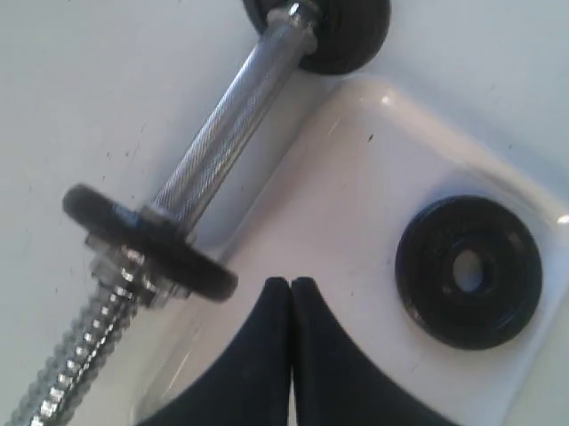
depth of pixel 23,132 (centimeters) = 26.4
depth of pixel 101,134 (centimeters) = 26.7
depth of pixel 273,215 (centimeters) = 26.8
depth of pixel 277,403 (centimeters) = 6.4
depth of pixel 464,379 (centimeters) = 25.8
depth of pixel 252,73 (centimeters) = 22.5
